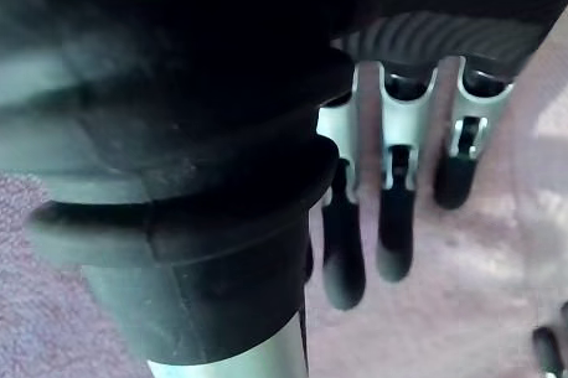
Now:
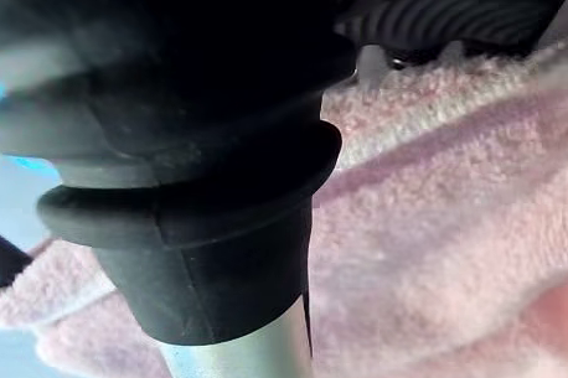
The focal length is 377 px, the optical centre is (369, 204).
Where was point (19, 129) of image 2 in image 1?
on the gripper
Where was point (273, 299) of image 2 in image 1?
on the gripper
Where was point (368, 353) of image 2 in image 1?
out of view
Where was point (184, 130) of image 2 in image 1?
on the gripper
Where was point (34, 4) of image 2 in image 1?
on the gripper
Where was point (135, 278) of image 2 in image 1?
on the gripper
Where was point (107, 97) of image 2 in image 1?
on the gripper
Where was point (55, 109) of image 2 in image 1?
on the gripper
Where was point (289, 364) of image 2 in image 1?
on the gripper
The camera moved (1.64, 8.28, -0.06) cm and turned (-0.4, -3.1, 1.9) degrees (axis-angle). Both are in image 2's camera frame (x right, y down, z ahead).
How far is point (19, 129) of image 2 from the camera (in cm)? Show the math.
Same point in image 1: it moves with the camera, so can't triangulate
Depth ~ 4.8 cm
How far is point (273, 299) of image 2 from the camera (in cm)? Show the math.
Same point in image 1: it moves with the camera, so can't triangulate
Depth ~ 6.4 cm
